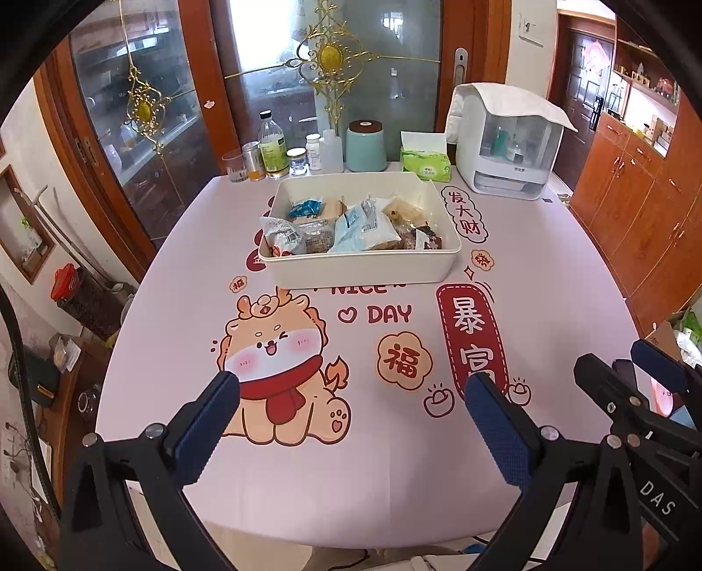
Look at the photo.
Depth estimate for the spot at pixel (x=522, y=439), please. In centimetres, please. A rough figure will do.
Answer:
6 cm
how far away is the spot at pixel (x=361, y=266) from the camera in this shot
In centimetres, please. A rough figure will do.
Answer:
41 cm
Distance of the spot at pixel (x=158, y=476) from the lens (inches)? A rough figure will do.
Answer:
2 in
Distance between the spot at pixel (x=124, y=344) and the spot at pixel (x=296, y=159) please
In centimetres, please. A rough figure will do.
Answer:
63 cm
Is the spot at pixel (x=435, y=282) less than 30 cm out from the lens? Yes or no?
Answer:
No
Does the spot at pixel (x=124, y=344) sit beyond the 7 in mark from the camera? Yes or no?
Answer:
Yes
